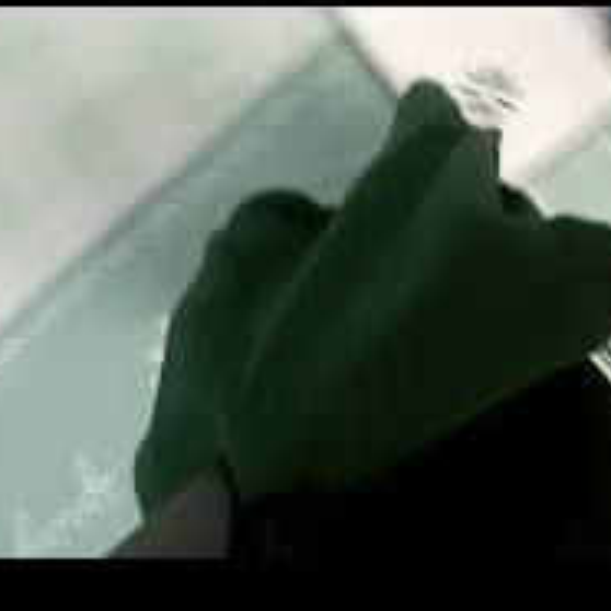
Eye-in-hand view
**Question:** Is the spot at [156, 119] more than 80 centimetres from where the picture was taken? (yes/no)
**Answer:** no

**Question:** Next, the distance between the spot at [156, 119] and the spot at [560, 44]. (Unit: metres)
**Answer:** About 0.263 metres.

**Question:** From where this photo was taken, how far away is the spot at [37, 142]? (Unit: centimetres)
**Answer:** Around 51.8 centimetres.

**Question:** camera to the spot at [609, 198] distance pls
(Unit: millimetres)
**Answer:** I'd say 500 millimetres.

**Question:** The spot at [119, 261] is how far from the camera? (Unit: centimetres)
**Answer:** Depth: 52.4 centimetres.

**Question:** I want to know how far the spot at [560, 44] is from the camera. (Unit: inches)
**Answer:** 19.3 inches or so.

